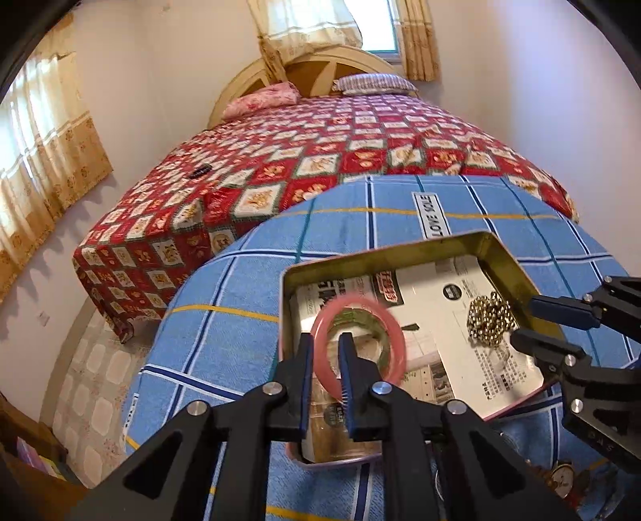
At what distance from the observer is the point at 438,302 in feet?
0.670

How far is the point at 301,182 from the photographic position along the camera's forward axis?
0.429 metres

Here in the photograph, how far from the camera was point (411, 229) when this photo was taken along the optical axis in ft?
0.886

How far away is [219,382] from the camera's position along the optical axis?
17.7cm

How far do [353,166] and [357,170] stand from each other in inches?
0.60

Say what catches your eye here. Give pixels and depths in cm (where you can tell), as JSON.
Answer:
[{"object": "pink bangle", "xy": [395, 341]}, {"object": "open tin", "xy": [384, 250], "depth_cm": 20.1}]

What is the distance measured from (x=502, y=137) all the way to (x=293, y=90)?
5.901 feet

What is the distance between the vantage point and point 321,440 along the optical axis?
14.3 centimetres

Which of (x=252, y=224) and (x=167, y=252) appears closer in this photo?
(x=252, y=224)

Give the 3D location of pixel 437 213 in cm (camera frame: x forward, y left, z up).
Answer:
(28.4, -14.6, 7.9)

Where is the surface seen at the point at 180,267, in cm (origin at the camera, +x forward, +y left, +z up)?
(53.9, 35.4, 2.2)

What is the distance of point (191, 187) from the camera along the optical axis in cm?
55.8

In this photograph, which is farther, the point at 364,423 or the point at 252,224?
the point at 252,224

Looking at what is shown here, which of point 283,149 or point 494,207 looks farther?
point 283,149

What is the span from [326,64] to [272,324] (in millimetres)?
2246

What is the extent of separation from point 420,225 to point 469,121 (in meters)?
2.357

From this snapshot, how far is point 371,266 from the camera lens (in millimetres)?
216

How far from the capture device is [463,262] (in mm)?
220
